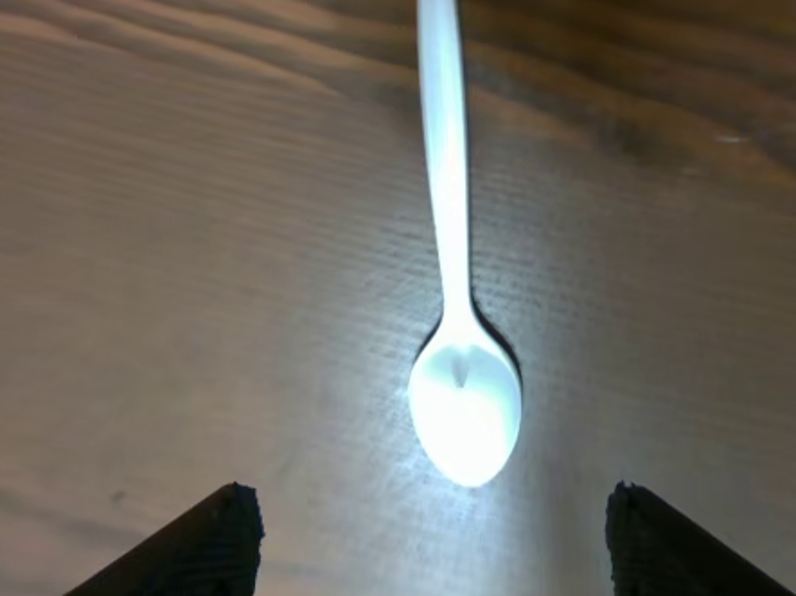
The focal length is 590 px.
<question>The gripper must shift which way to line up with the spoon, left or right?</question>
<answer>right</answer>
<question>How far ahead of your fingertips is the spoon, counting only the way the gripper faces?</question>
<answer>approximately 9.3 cm</answer>
